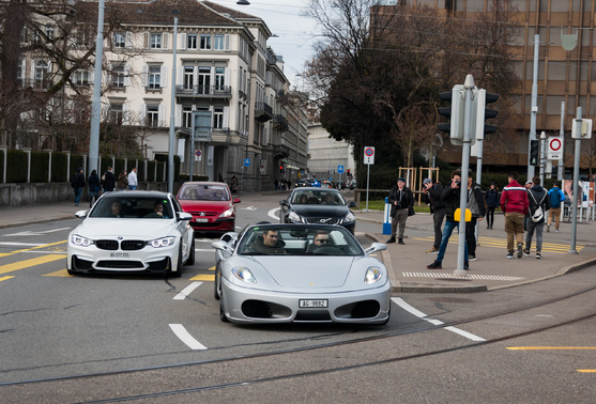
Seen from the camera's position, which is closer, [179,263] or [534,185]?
[179,263]

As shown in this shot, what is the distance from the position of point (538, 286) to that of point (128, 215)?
707 centimetres

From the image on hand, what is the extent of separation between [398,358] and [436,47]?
51438 mm

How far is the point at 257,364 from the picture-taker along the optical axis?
7.37m

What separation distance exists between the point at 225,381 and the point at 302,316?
251 cm

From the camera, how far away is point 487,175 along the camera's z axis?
63.5 m

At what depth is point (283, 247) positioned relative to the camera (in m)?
10.5

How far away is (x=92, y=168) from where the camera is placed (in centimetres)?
3596

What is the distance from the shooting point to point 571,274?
17.2 metres

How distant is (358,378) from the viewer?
689cm

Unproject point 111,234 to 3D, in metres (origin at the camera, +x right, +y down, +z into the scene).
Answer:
(-2.90, 0.51, 13.52)

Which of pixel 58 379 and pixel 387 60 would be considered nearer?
pixel 58 379

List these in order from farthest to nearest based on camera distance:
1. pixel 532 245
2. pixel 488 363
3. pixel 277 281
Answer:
pixel 532 245 → pixel 277 281 → pixel 488 363

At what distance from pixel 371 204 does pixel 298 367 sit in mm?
42187

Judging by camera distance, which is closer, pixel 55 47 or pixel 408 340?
pixel 408 340

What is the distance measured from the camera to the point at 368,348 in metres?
8.34

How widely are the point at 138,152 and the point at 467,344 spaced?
5120 centimetres

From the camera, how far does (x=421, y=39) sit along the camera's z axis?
56976 millimetres

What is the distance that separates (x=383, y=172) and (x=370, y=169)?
178 cm

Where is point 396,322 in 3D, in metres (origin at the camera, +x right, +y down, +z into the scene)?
(1.15, 1.41, 10.20)

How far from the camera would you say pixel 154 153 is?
72.2 meters

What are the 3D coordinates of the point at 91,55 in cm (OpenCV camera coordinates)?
(-1023, -729, 4313)

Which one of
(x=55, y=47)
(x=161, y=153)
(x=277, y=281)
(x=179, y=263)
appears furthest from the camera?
(x=161, y=153)
